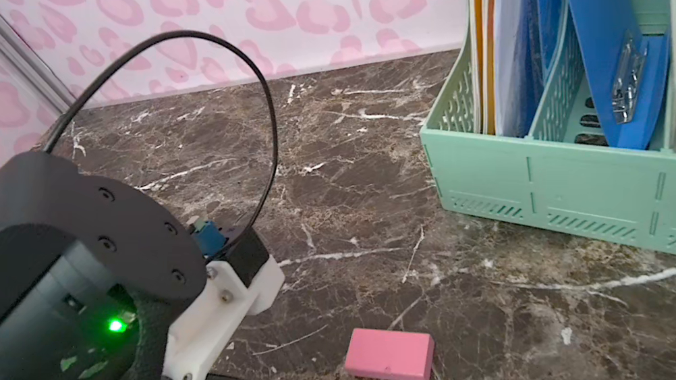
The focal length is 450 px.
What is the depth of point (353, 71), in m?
0.604
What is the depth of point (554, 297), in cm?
33.0
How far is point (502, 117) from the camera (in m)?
0.312
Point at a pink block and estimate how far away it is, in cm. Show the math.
Location: (389, 354)
Endpoints: (349, 350), (431, 359)
Apparent span = √((431 - 349)² + (359 - 350)²) = 82 px
True span ≈ 6.1 cm
Distance = focal length · true span / apparent span = 450 · 6.1 / 82 = 33.5 cm
